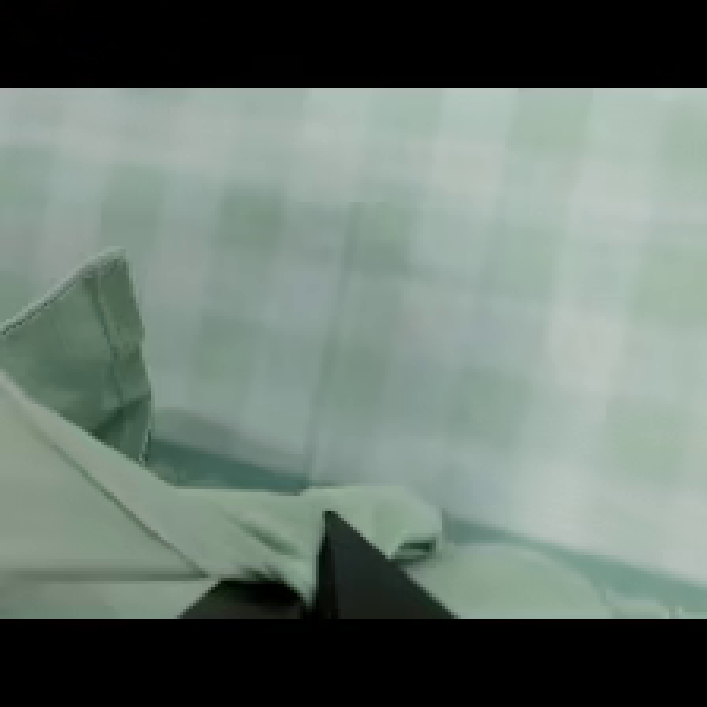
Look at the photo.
Q1. How much farther into the scene does the spot at (405, 433) lie than the spot at (257, 588)?
[a] 275 millimetres
[b] 104 millimetres
[c] 169 millimetres
A1. a

Q2. How much farther into the scene does the spot at (118, 238) lie than the spot at (557, 279)?
[a] 62 millimetres
[b] 132 millimetres
A2. a

Q3. How much farther into the scene does the spot at (247, 307) lie than the spot at (304, 563)?
[a] 276 millimetres
[b] 139 millimetres
A3. a

